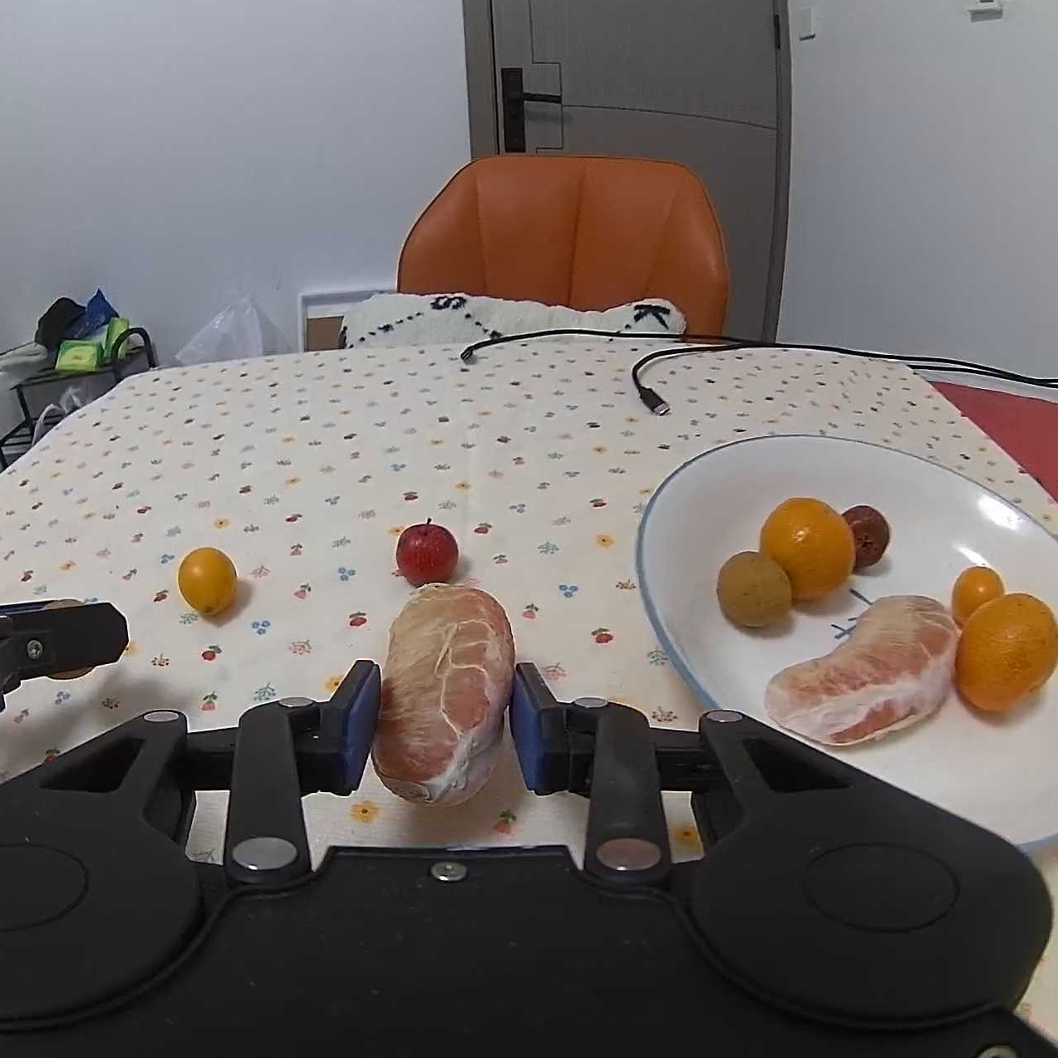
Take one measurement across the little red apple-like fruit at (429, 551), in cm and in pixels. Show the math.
Physical size ≈ 2.4 cm
Edge pixels: (396, 558), (457, 547)
Apparent size = √((457 - 396)² + (558 - 547)²) = 62 px
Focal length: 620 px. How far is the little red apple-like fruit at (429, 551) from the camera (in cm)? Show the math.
Depth = focal length · physical size / apparent size = 620 · 2.4 / 62 = 24.0 cm
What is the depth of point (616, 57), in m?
1.233
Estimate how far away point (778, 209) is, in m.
1.407
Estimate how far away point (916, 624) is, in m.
0.167
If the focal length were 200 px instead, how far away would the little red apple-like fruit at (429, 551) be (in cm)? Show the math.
Depth = focal length · physical size / apparent size = 200 · 2.4 / 62 = 7.7 cm
